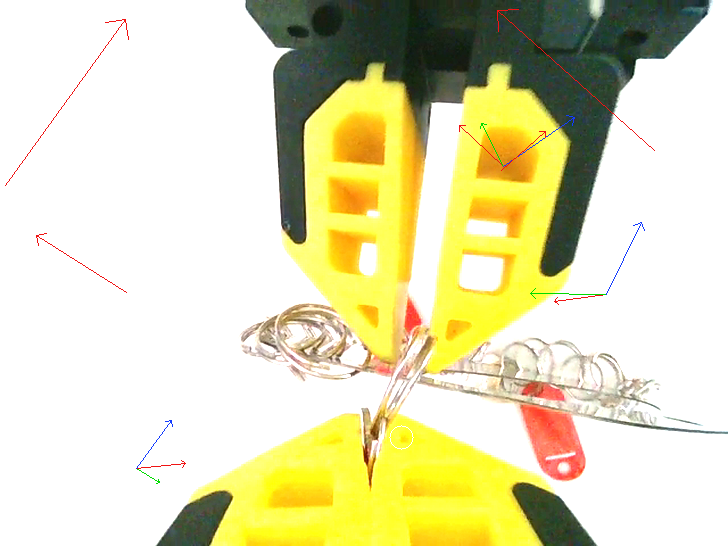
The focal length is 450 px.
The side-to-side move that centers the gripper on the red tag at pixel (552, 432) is nine centimetres right.
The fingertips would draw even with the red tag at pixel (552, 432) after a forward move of ten centimetres.
